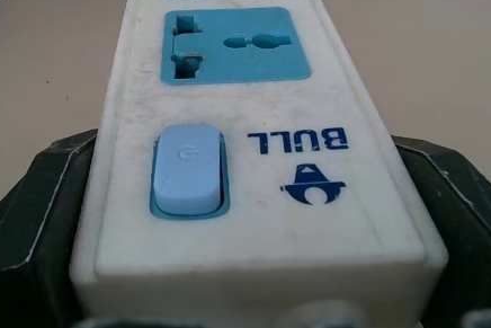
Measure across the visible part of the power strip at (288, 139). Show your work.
Actual size ≈ 5.5 cm
Endpoints: (106, 100), (401, 164)
Size in the image = sqrt((401 - 106)^2 + (164 - 100)^2) = 302 px
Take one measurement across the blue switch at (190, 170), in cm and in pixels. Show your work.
Actual size ≈ 1.0 cm
Endpoints: (153, 170), (220, 170)
Size in the image = 220 - 153 = 67 px
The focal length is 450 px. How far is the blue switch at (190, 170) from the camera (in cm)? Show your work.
Distance = focal length * actual size / size in the image = 450 * 1.0 / 67 = 6.7 cm
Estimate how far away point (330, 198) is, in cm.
6.7
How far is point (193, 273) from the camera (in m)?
0.060
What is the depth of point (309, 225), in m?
0.064
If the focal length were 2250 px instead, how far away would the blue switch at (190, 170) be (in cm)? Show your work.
Distance = focal length * actual size / size in the image = 2250 * 1.0 / 67 = 33.6 cm
